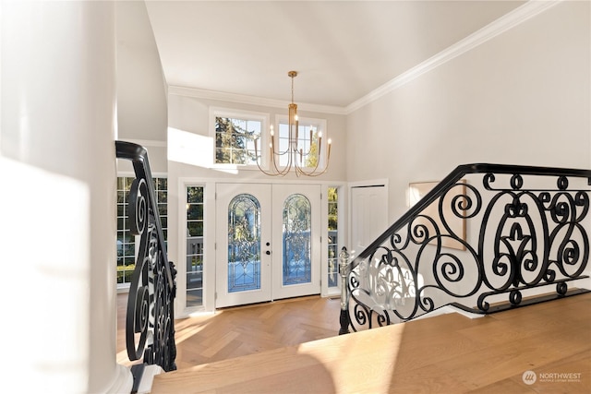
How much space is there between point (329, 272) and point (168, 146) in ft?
10.6

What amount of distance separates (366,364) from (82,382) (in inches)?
33.7

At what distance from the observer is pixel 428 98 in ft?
10.5

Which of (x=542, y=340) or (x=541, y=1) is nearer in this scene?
(x=542, y=340)

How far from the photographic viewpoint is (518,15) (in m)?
2.30

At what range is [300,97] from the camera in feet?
14.1

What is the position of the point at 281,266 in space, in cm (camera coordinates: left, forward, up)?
(23, 453, -111)

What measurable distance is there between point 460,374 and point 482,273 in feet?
2.03

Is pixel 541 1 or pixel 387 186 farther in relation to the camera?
pixel 387 186

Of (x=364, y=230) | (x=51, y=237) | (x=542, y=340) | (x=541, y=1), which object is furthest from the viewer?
(x=364, y=230)

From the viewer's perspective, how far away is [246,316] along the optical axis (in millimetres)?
4023

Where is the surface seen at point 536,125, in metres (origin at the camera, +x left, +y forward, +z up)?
(-1.91, 2.23, 0.57)

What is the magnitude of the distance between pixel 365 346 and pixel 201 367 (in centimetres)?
63

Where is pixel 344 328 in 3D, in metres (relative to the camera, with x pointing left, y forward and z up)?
(-0.38, 2.15, -1.00)

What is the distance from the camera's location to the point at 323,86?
3891 millimetres

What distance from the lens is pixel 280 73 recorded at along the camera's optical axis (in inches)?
137

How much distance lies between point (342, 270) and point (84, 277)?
1.88 m

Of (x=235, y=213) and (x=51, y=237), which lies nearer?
(x=51, y=237)

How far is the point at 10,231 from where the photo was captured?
52 cm

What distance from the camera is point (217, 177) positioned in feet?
13.6

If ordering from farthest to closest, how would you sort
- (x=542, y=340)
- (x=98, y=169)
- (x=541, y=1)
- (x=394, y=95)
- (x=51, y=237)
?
(x=394, y=95) > (x=541, y=1) > (x=542, y=340) > (x=98, y=169) > (x=51, y=237)

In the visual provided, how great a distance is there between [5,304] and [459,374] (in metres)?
1.27

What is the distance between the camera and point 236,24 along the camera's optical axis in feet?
8.36
